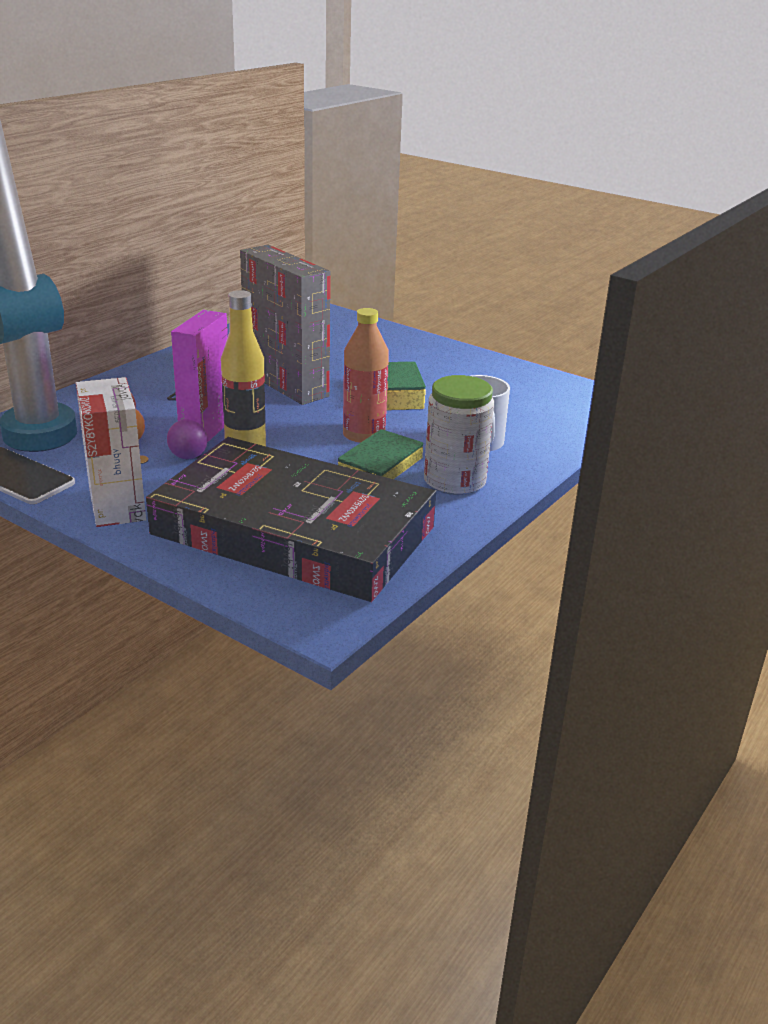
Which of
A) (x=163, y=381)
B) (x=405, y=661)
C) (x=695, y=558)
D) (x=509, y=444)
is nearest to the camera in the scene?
(x=695, y=558)

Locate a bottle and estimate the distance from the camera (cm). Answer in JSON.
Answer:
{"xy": [243, 375], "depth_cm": 141.5}

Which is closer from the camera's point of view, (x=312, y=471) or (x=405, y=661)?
(x=312, y=471)

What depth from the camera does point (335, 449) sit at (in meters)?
1.504

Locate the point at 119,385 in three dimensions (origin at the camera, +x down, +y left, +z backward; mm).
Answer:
(-159, 333, -1289)

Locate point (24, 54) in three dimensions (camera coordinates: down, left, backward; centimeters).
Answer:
(-216.4, 170.1, -483.9)

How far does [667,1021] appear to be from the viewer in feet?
4.794

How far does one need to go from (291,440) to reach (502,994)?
0.799 metres

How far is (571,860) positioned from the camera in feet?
3.595

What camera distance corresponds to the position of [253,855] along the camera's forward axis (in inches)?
66.39

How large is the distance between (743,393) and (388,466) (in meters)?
0.522

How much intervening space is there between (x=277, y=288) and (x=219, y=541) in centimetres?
50.9

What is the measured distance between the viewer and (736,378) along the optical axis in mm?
991

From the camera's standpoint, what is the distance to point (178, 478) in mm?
1301

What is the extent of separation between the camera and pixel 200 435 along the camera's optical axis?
1.437m

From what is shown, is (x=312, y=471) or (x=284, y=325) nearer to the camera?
(x=312, y=471)

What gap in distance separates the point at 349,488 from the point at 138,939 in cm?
79.1

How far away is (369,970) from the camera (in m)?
1.514
